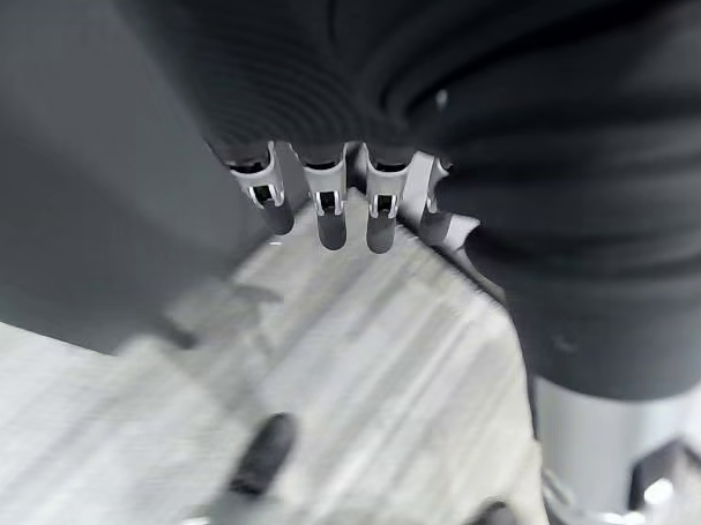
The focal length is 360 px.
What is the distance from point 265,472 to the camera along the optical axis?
1.705 ft

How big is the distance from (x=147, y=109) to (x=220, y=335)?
0.478 m

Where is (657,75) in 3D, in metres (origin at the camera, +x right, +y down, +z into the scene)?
(0.038, -0.023, 0.044)

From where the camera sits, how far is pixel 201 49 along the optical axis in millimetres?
70

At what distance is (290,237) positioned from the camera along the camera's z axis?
2.344 ft

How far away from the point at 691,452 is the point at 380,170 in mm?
981

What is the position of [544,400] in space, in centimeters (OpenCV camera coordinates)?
(5.1, 3.6, 9.0)

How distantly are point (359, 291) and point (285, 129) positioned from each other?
61.4cm

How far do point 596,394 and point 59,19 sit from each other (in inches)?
8.01

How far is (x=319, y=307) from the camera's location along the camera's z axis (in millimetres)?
666

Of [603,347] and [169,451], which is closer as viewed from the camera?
[603,347]

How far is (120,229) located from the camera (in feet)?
0.788

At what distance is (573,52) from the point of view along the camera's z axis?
0.046m

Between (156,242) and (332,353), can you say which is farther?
(332,353)

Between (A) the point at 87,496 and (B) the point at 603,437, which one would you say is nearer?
(B) the point at 603,437

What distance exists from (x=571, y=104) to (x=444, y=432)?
0.668 metres

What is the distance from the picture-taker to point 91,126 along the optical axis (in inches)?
6.89

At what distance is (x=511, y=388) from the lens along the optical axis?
0.677 m

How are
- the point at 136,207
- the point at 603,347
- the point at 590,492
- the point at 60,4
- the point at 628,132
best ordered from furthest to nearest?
the point at 136,207, the point at 60,4, the point at 590,492, the point at 603,347, the point at 628,132

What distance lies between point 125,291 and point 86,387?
1.249ft

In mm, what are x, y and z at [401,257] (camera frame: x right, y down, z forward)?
(106, -9, 743)

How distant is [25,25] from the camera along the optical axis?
0.127 metres

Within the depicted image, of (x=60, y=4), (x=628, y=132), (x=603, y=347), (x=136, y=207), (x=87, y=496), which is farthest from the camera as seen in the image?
(x=87, y=496)
